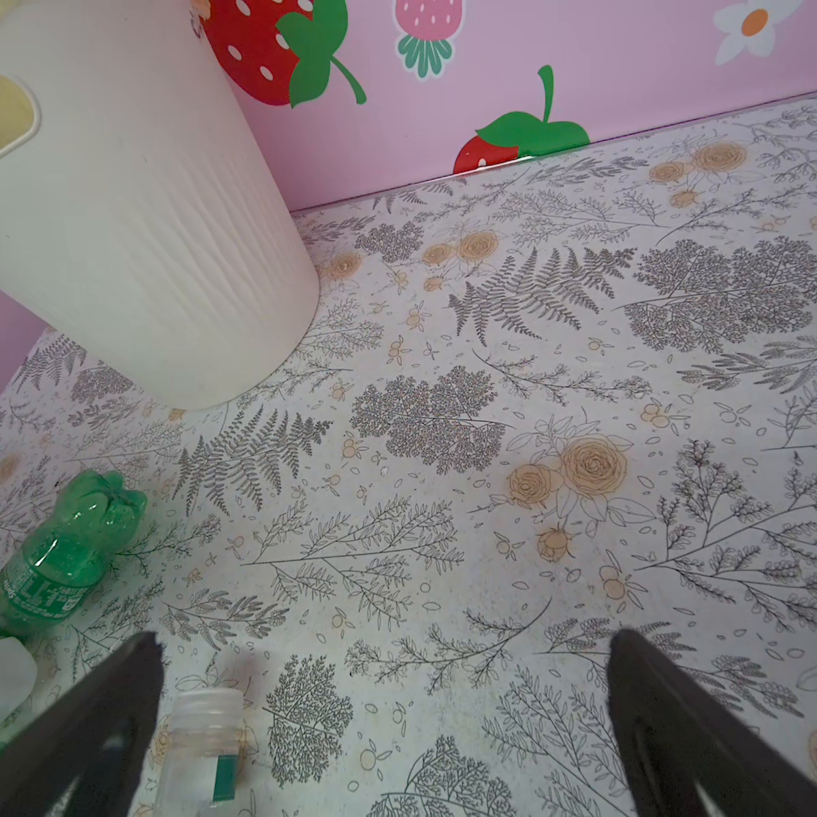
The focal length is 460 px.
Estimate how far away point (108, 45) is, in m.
0.258
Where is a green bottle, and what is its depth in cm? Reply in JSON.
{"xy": [59, 563], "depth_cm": 34.3}
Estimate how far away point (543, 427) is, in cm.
32.3
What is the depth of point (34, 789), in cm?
6.2
